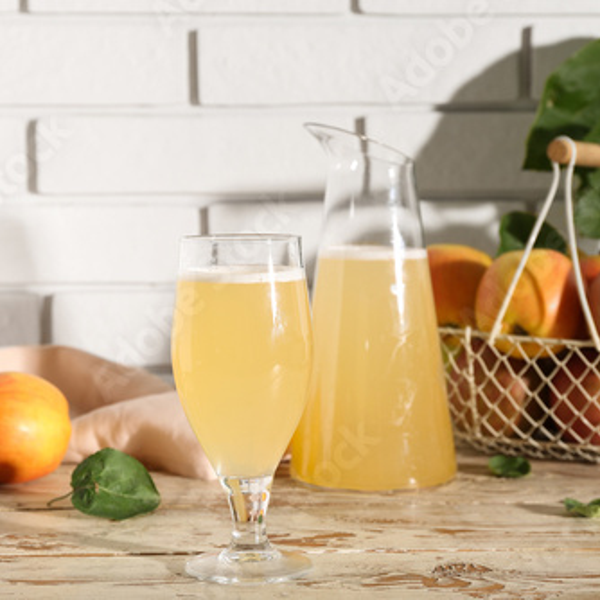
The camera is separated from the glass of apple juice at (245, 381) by 80.0 centimeters.
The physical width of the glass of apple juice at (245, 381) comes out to 7.1 centimeters.
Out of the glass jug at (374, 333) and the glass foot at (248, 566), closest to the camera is the glass foot.
